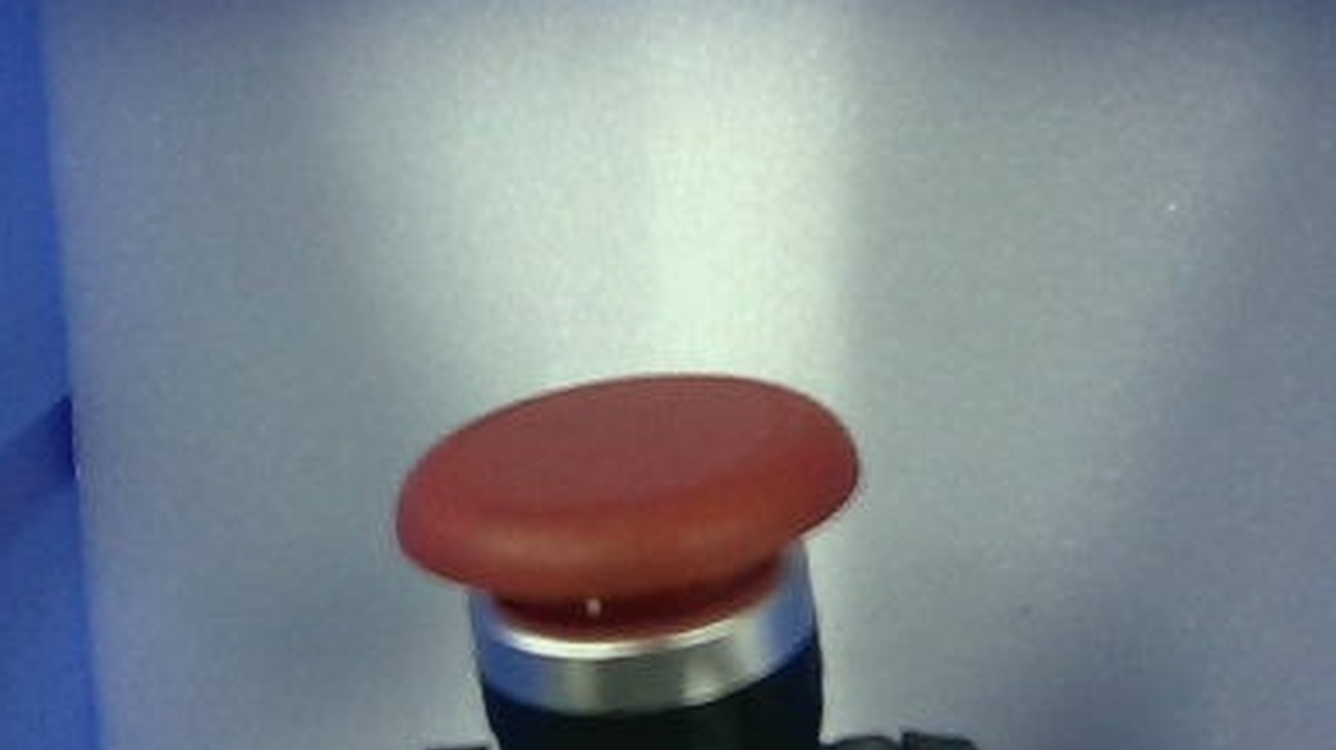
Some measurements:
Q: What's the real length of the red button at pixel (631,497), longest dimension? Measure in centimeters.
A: 4.1 centimeters
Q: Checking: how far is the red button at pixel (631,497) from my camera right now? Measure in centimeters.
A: 13.6 centimeters
